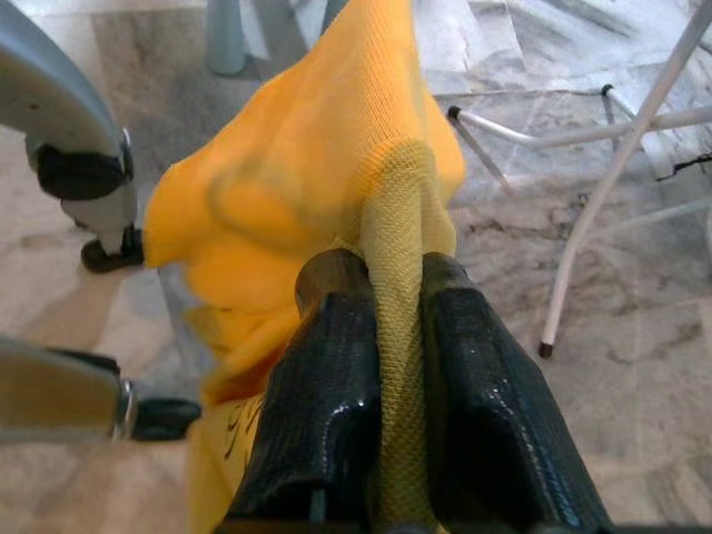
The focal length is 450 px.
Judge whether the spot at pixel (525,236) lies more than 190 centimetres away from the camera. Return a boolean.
False

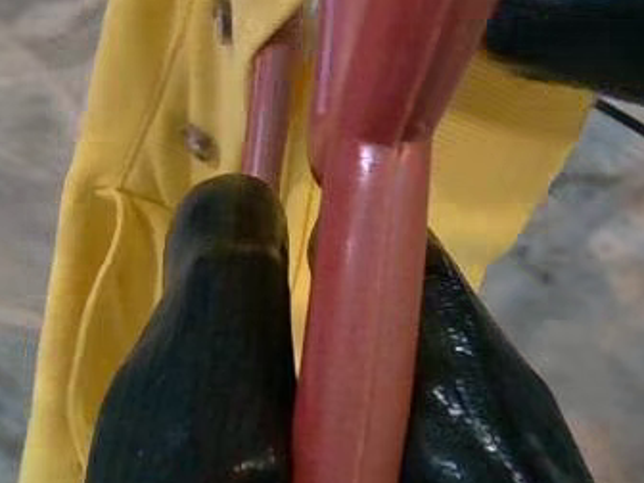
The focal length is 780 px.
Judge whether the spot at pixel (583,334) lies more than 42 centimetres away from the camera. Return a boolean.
True

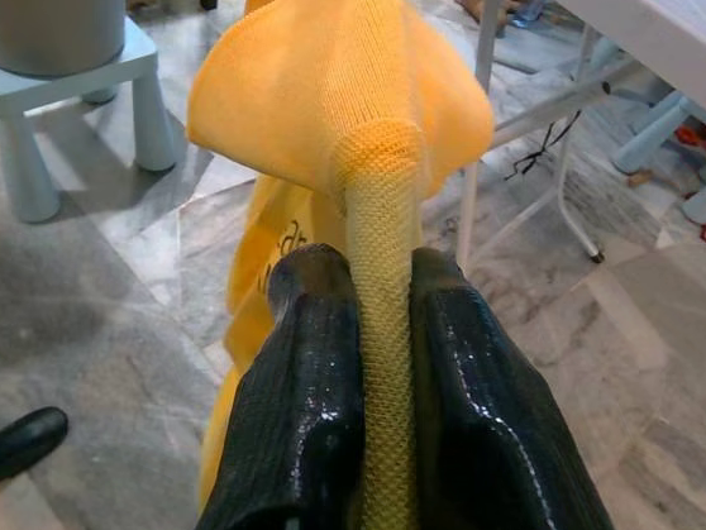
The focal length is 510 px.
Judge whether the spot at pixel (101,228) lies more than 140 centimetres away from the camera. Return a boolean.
False

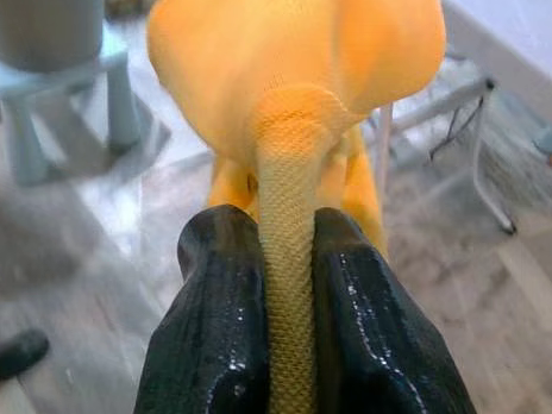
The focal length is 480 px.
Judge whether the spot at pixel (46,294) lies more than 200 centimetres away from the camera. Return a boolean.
False

